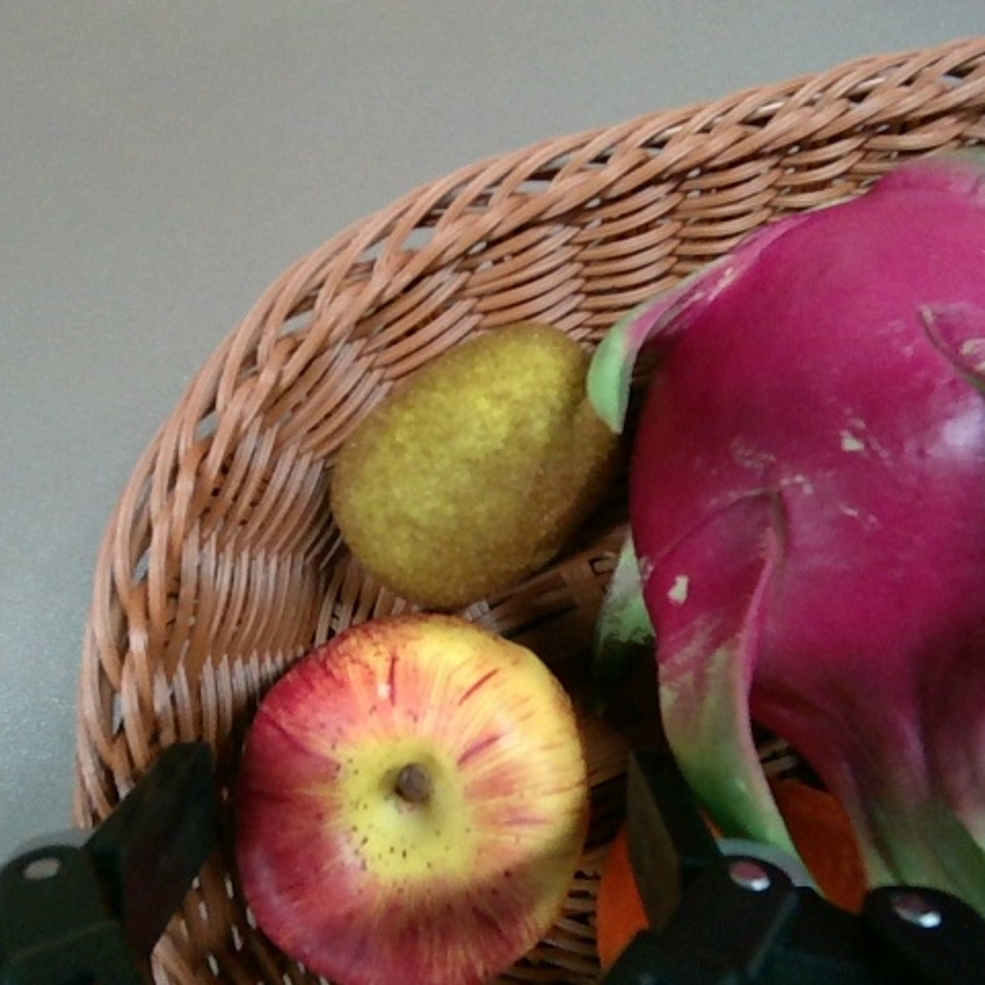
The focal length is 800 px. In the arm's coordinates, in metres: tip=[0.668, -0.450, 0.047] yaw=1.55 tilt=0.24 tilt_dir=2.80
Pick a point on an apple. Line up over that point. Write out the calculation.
Apple: at (409, 801)
Going straight down, the gripper lands at: (420, 802)
Offset right in the picture ≈ -0.002 m
Offset up in the picture ≈ 0.005 m
Picture right, in the arm's axes = (cos(yaw), sin(yaw)) = (cos(1.55), sin(1.55)) = (0.021, 1.000)
Picture up, in the arm's axes = (-sin(yaw), cos(yaw)) = (-1.000, 0.021)
Move = offset right × picture right + offset up × picture up = -0.002 × (0.021, 1.000) + 0.005 × (-1.000, 0.021) = (-0.005, -0.002) m
New position = tip + move = (0.668, -0.450) + (-0.005, -0.002) = (0.663, -0.452) m
Distance to move = √((-0.005)² + (-0.002)²) = 0.005 m
Already lined up (within 0.02 m)? 0.005 < 0.02, so yes
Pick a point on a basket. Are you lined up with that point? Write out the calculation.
Basket: at (198, 598)
Going straight down, the gripper lands at: (420, 802)
Offset right in the picture ≈ -0.043 m
Offset up in the picture ≈ 0.042 m
Picture right, in the arm's axes = (cos(yaw), sin(yaw)) = (cos(1.55), sin(1.55)) = (0.021, 1.000)
Picture up, in the arm's axes = (-sin(yaw), cos(yaw)) = (-1.000, 0.021)
Move = offset right × picture right + offset up × picture up = -0.043 × (0.021, 1.000) + 0.042 × (-1.000, 0.021) = (-0.043, -0.042) m
New position = tip + move = (0.668, -0.450) + (-0.043, -0.042) = (0.625, -0.492) m
Distance to move = √((-0.043)² + (-0.042)²) = 0.060 m
Lined up (within 0.02 m)? 0.060 ≥ 0.02, so no
